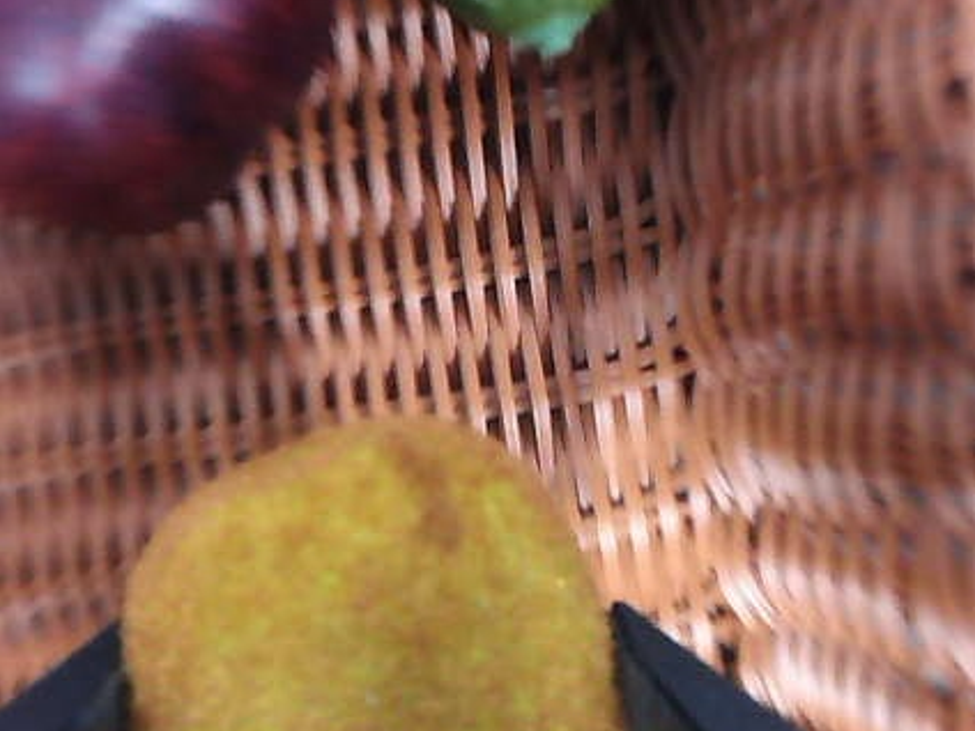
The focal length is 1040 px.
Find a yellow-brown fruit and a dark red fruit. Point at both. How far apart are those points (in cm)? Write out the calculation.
Yellow-brown fruit: at (378, 709), depth ≈ 9.2 cm
Dark red fruit: at (79, 5), depth ≈ 11.6 cm
Gap in the image plane ≈ 7.8 cm
Depth gap = 11.6 - 9.2 = 2.4 cm
Distance = √(gap in the image plane² + depth gap²) = √(7.8² + 2.4²) = 8.2 cm
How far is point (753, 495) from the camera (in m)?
0.161
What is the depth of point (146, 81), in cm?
12.2
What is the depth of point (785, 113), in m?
0.138
